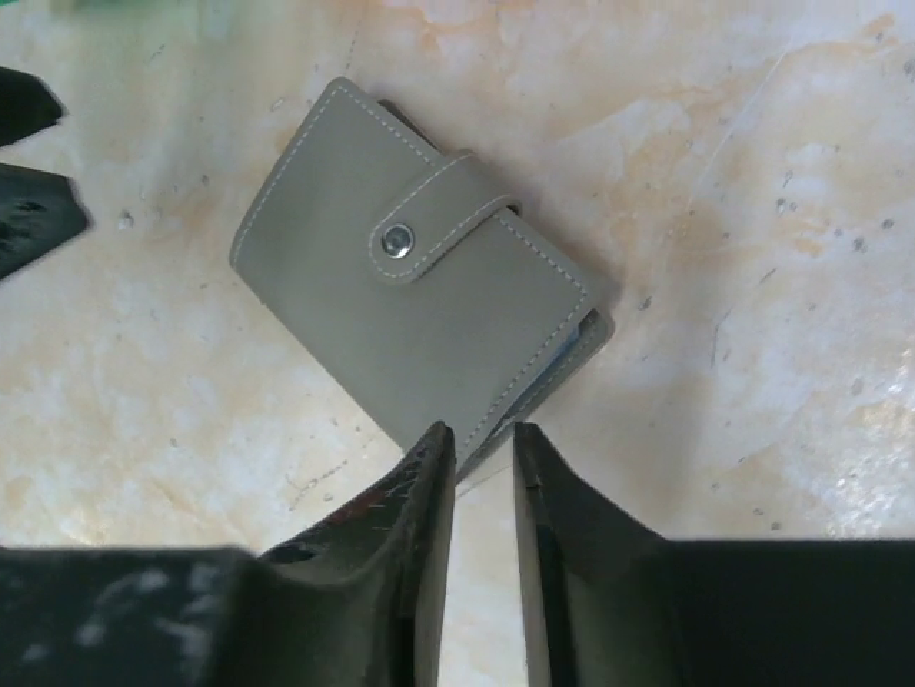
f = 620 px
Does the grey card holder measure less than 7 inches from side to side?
Yes
